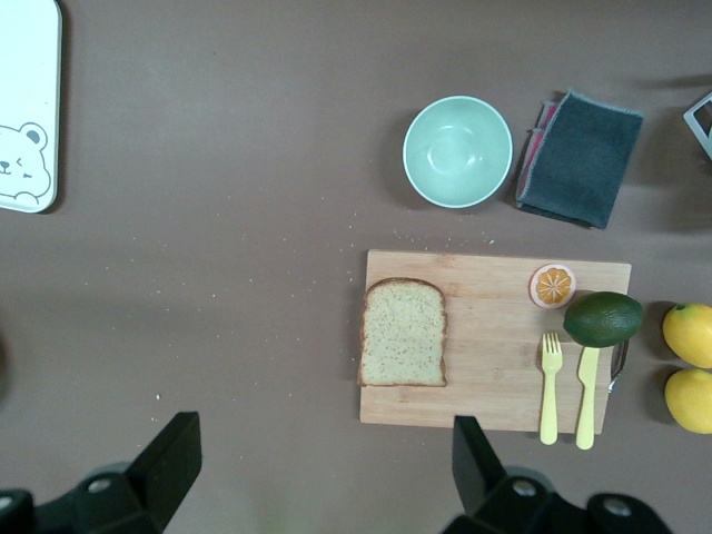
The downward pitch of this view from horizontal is 79°.
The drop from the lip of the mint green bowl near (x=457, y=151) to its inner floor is 0.042 m.
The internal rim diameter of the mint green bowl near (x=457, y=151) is 0.107 m.
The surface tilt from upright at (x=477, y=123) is 36°.
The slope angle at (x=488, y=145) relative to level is 53°.
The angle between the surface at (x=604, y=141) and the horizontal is 2°.
